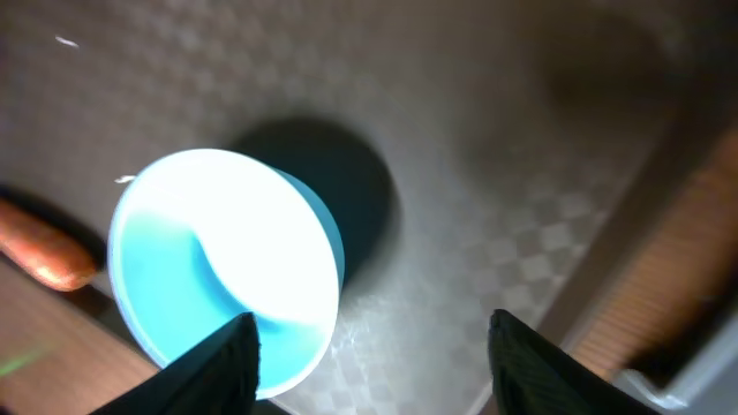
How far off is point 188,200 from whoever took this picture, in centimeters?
20.8 cm
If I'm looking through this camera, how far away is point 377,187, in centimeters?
19.6 cm
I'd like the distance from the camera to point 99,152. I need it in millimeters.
239 mm
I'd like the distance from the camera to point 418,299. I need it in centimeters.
20.0 cm
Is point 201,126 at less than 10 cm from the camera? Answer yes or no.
no
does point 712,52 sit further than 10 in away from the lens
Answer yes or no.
no
